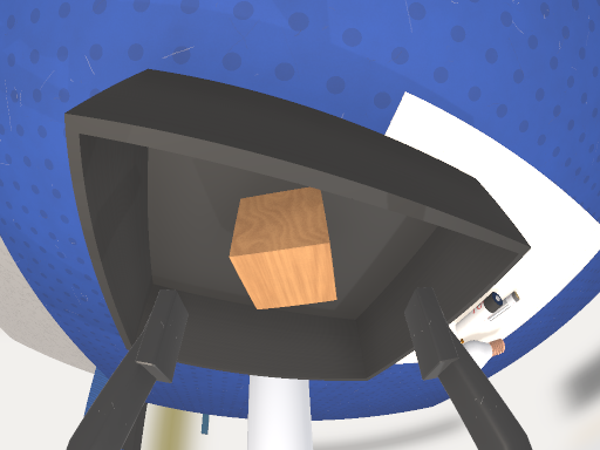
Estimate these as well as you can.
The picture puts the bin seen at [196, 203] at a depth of 16.4 cm.
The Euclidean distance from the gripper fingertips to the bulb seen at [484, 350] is 38.7 cm.
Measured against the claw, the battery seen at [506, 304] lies right.
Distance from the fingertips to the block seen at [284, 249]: 2.7 cm.
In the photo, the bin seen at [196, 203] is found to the left of the gripper.
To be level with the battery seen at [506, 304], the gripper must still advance 7.9 cm.
